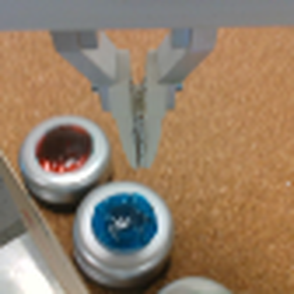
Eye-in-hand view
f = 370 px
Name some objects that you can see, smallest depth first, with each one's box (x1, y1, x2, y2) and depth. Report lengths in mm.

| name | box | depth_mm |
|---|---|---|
| silver jar with blue lid | [74, 182, 175, 287] | 229 |
| silver jar with blue lid | [18, 116, 112, 206] | 266 |

